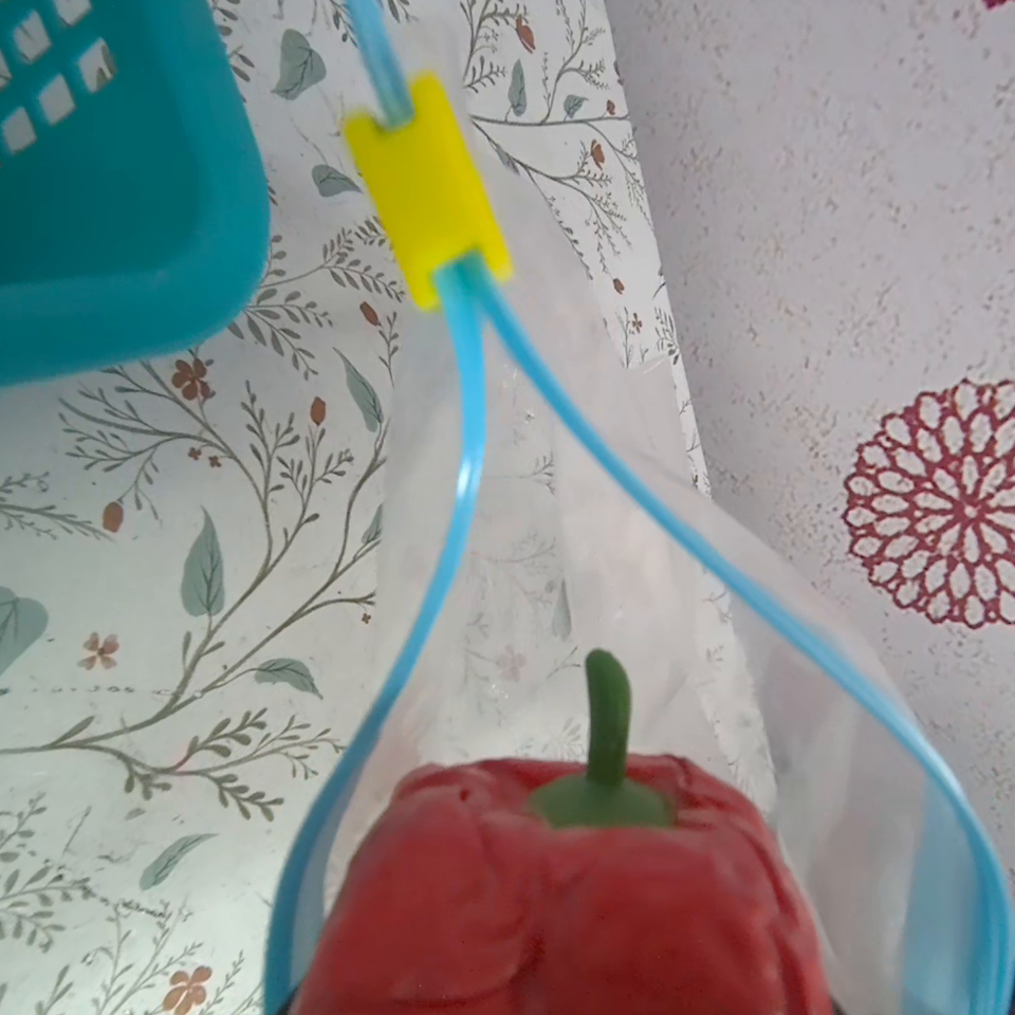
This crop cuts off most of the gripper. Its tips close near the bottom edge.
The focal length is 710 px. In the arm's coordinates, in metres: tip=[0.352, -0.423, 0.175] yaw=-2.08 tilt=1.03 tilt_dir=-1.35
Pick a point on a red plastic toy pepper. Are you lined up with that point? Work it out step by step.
Red plastic toy pepper: pixel (565, 988)
Where the gripper would land, going straight down: (65, 845)
Offset right in the image ≈ -0.022 m (as if seen from straight overhead; perspective puts the point's pixel right of the landing spot)
Offset up in the image ≈ 0.012 m (as if seen from straight overhead; perspective puts the point's pixel below the landing spot)
Image right, in the arm's axes = (cos(yaw), sin(yaw)) = (cos(-2.08), sin(-2.08)) = (-0.487, -0.873)
Image up, in the arm's axes = (-sin(yaw), cos(yaw)) = (0.873, -0.487)
Move = offset right · image right + offset up · image up = -0.022 · (-0.487, -0.873) + 0.012 · (0.873, -0.487) = (0.021, 0.013) m
Goal = tip + move = (0.352, -0.423) + (0.021, 0.013) = (0.373, -0.410) m
Distance to move = √(0.021² + 0.013²) = 0.025 m
Lined up (within 0.02 m)? 0.025 ≥ 0.02, so no
